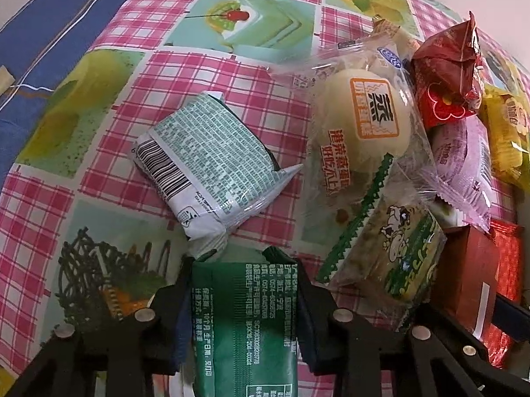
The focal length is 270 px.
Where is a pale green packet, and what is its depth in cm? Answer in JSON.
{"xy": [207, 159], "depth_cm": 11.9}
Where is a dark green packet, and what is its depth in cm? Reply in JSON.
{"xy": [246, 343], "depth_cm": 8.9}
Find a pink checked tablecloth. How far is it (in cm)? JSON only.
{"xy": [102, 229], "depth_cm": 13.2}
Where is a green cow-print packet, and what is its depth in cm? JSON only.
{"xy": [395, 246], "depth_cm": 10.0}
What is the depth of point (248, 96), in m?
0.17
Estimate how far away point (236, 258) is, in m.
0.13
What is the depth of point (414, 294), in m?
0.10
